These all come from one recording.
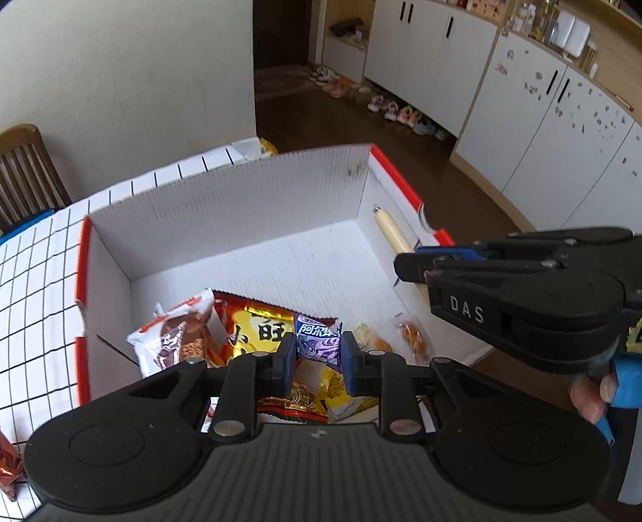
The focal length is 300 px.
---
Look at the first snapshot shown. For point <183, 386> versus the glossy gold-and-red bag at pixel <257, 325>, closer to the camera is point <183, 386>.
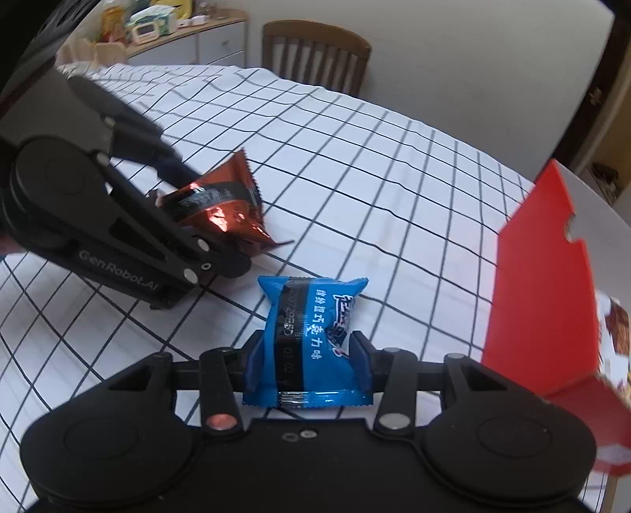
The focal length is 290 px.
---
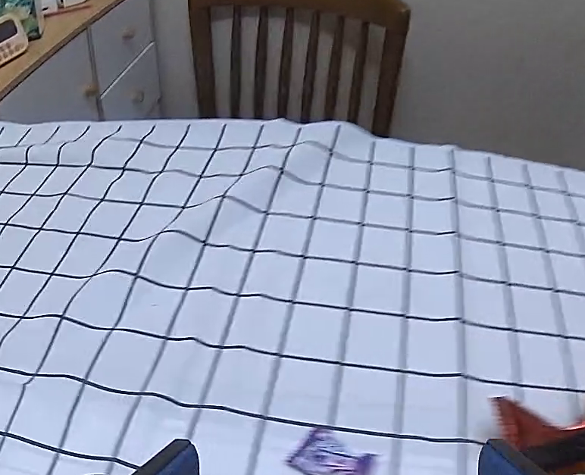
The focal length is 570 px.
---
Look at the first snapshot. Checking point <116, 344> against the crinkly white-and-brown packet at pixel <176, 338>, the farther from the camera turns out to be point <116, 344>.
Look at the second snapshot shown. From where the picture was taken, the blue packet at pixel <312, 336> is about 124 mm away.
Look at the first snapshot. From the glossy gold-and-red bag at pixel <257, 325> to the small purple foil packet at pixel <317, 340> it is 70 mm.
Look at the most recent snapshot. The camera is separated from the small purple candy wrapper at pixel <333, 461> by 274 mm.
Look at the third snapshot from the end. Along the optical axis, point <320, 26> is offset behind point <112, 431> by 1945 mm.
